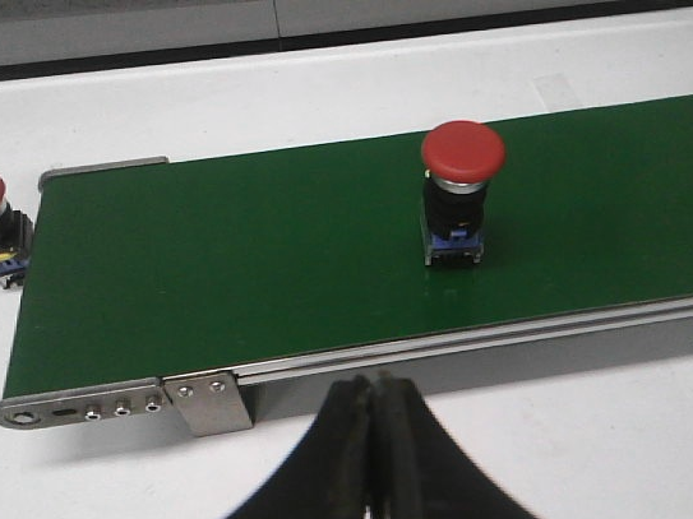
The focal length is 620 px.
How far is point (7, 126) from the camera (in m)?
0.511
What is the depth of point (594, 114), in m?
0.407
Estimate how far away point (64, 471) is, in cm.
34.9
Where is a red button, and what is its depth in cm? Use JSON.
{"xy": [462, 152], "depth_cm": 28.3}
